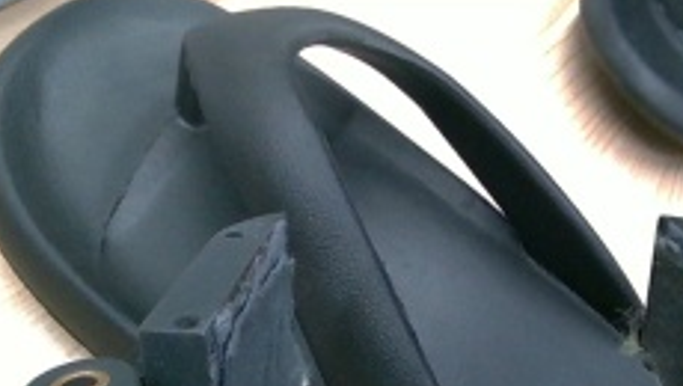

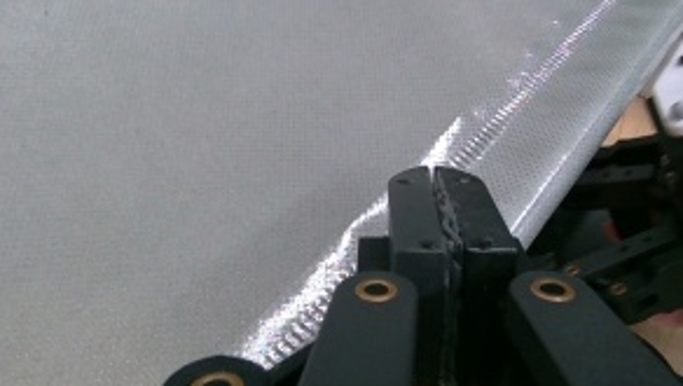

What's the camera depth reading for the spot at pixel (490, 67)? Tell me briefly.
The depth is 0.191 metres.
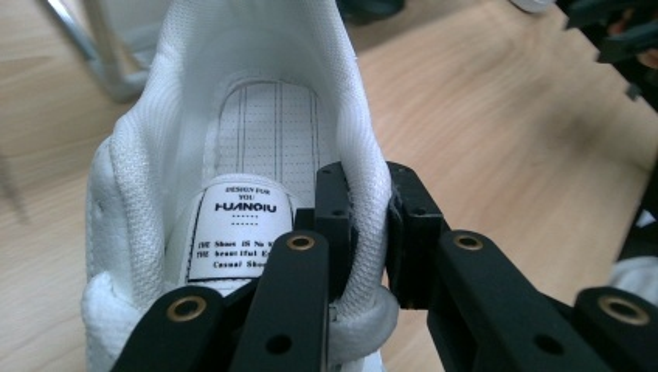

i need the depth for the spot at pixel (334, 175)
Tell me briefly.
Approximately 0.099 metres.
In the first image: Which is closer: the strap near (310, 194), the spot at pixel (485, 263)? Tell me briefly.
The closer one is the strap near (310, 194).
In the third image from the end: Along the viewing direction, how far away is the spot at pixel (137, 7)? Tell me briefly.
The spot at pixel (137, 7) sits about 0.226 metres away.
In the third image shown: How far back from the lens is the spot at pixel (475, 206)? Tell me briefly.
About 0.300 metres.
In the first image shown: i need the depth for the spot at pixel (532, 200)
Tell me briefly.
0.185 metres or so.
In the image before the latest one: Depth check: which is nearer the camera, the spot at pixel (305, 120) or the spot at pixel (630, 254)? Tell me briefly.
Going with the spot at pixel (305, 120).
